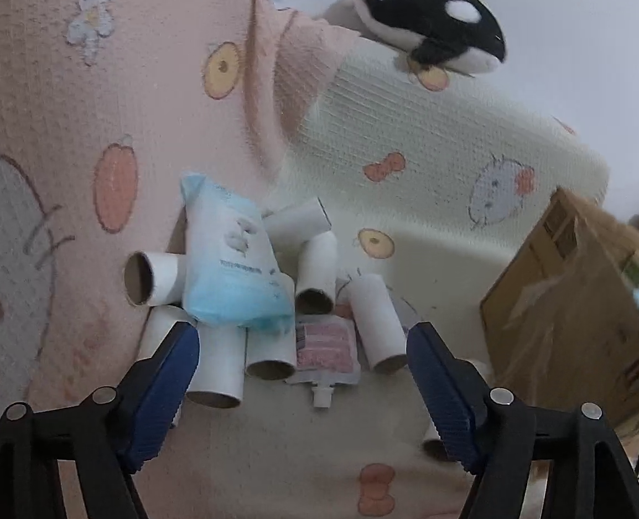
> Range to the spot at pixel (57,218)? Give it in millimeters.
The camera is 166 mm from the spot at pixel (57,218).
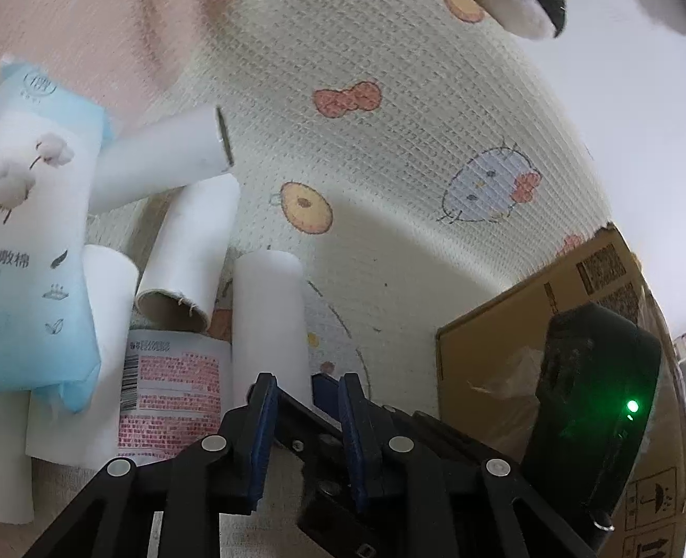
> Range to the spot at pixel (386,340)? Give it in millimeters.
The camera is 255 mm from the spot at pixel (386,340).
